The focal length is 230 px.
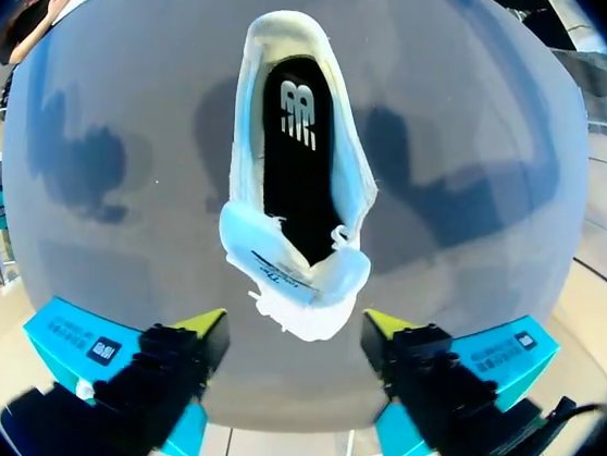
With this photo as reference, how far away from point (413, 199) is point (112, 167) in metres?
0.370

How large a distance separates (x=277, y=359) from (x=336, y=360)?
3.47 inches

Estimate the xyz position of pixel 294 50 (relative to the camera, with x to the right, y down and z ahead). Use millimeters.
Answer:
(-5, -108, 110)

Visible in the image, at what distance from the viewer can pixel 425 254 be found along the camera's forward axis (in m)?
0.256

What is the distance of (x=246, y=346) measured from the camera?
29.1cm

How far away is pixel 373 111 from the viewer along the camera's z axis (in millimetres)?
208

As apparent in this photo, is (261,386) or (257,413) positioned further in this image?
(257,413)

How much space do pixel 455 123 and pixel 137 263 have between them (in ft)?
1.452

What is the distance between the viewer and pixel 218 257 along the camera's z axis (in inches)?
9.80

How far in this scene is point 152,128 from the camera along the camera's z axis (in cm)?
20.2

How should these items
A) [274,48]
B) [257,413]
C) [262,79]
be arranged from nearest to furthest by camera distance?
1. [274,48]
2. [262,79]
3. [257,413]

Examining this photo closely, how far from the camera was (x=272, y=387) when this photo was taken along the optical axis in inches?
12.76

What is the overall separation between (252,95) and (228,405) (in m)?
0.513

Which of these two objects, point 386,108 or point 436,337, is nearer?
point 436,337

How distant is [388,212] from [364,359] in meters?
0.230

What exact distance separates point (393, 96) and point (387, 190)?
0.104 m

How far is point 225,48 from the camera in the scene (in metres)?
0.180

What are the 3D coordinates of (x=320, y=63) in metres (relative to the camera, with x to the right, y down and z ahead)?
(0.011, -0.101, 0.115)

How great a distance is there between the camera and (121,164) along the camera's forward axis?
0.211 meters

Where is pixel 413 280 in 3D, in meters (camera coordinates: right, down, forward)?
(0.142, 0.067, 0.266)

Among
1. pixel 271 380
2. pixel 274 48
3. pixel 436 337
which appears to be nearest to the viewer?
pixel 436 337

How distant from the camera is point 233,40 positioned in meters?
0.178
